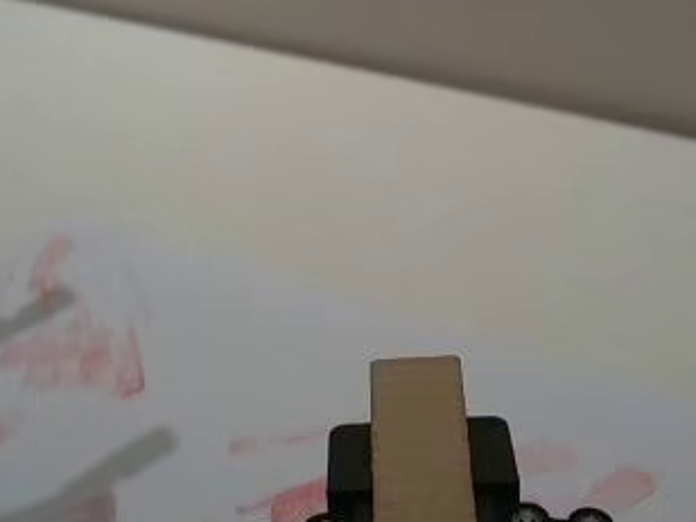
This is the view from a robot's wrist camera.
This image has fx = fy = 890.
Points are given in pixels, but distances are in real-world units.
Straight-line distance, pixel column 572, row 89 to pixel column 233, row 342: 7.5 in.
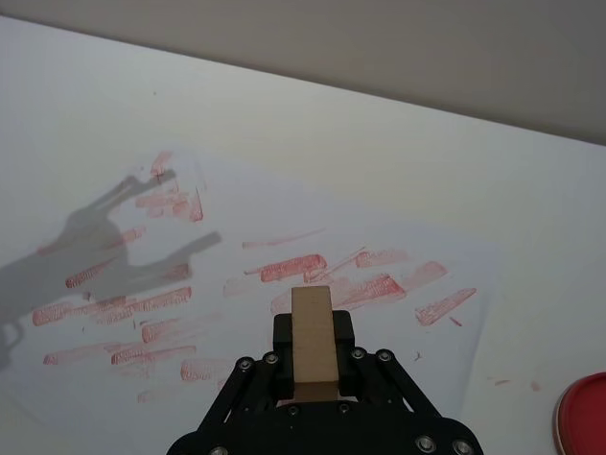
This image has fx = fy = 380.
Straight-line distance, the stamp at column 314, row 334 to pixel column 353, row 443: 2.3 in.
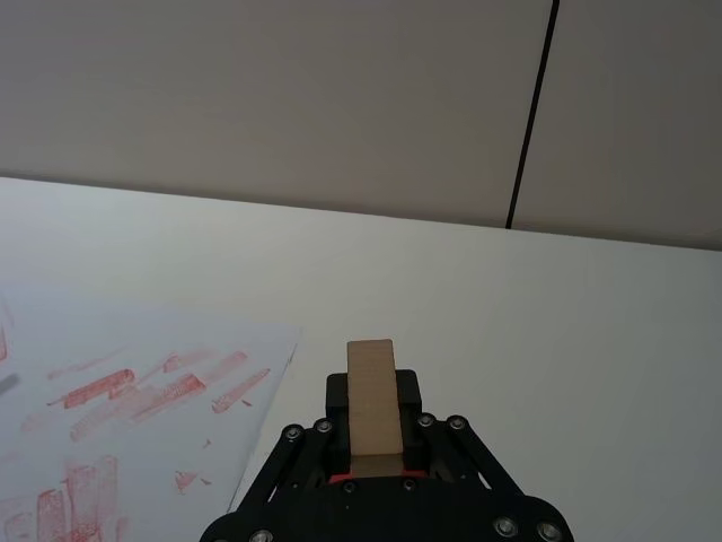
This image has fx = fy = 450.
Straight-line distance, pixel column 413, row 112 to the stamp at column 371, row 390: 9.7 in.
